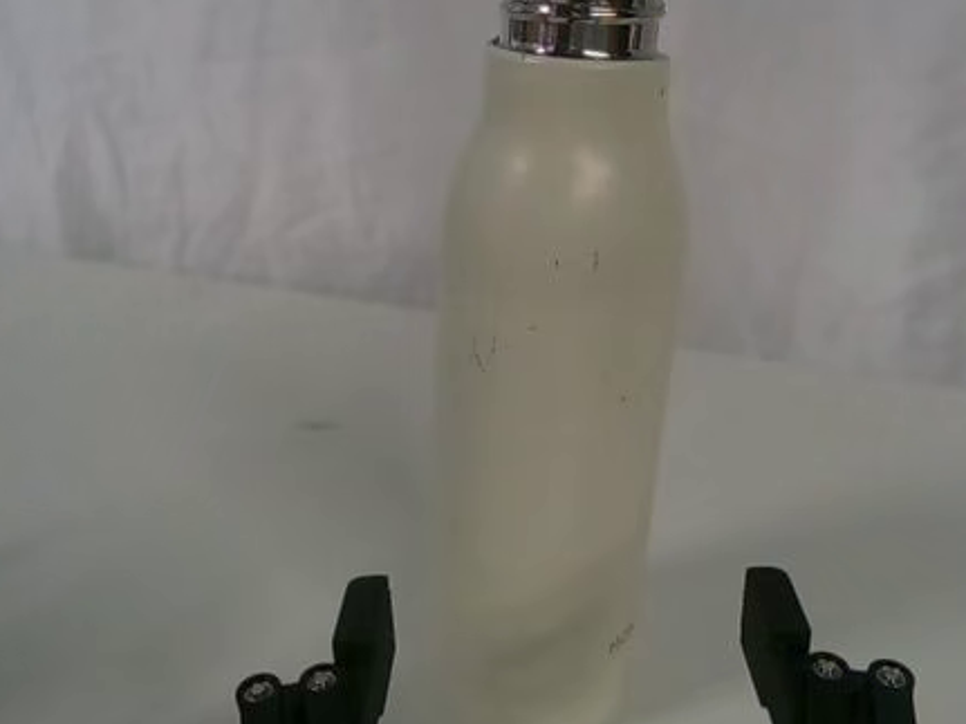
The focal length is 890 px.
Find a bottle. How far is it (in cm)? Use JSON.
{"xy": [563, 231], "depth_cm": 20.2}
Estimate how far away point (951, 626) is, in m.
0.335
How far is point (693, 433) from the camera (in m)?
0.470
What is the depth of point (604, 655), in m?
0.262
